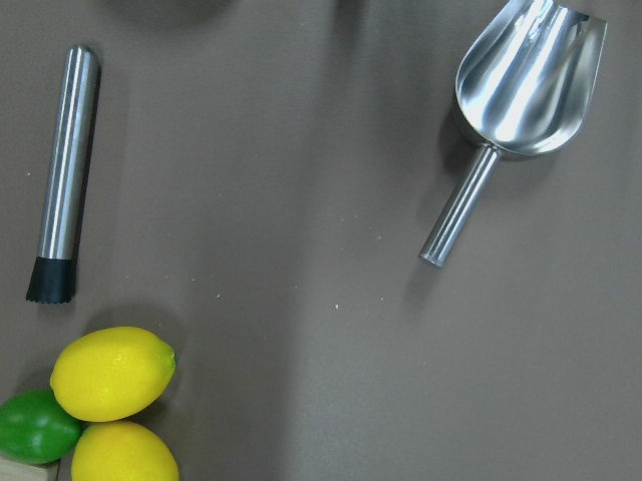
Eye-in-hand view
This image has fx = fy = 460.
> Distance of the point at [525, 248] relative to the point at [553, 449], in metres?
0.162m.
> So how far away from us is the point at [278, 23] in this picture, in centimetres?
38.0cm.
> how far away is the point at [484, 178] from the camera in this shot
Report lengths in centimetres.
32.6cm.
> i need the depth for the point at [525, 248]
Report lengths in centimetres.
37.1cm.
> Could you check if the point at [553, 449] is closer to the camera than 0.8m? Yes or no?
Yes.
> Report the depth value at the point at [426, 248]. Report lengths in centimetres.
32.0cm.
